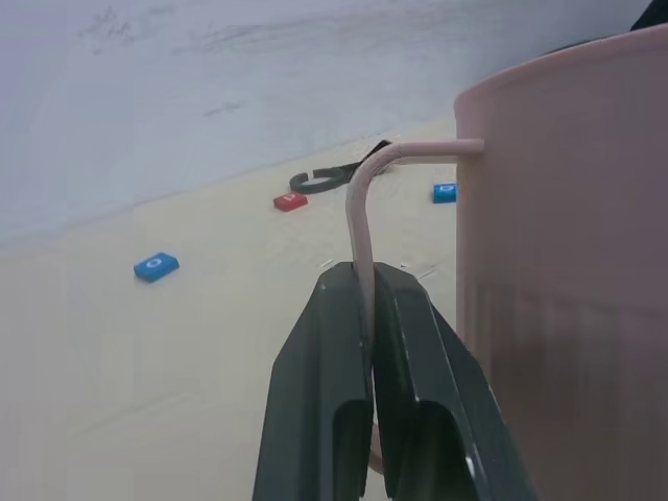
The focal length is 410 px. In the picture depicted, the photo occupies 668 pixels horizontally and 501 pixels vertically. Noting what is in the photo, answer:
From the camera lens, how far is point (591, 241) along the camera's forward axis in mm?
77

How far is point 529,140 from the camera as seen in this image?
82mm

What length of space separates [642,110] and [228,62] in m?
0.58

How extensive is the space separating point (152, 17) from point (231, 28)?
0.318 feet

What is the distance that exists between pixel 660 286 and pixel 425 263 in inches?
10.14

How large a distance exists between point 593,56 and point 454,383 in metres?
0.06

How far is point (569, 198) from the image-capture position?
7.8 cm

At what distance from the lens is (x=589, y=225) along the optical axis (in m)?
0.08

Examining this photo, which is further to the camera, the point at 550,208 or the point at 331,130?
the point at 331,130

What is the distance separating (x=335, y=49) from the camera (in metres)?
0.62

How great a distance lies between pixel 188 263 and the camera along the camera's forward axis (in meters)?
0.40

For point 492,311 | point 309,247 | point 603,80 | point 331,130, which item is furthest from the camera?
point 331,130

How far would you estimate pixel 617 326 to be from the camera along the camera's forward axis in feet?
0.25

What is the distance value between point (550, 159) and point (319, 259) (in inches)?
11.74

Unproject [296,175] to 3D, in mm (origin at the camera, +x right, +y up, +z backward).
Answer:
(-50, 103, -555)

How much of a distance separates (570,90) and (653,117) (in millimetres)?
14

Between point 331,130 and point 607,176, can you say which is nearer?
point 607,176

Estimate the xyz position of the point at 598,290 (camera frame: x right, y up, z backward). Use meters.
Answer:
(0.050, -0.007, -0.078)

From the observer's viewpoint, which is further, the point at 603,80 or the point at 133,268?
the point at 133,268

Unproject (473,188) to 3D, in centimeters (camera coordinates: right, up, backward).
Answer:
(3.4, 1.5, -9.9)

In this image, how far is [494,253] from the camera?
0.312ft

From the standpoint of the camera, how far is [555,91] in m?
0.08

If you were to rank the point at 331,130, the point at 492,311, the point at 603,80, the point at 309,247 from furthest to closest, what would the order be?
1. the point at 331,130
2. the point at 309,247
3. the point at 492,311
4. the point at 603,80
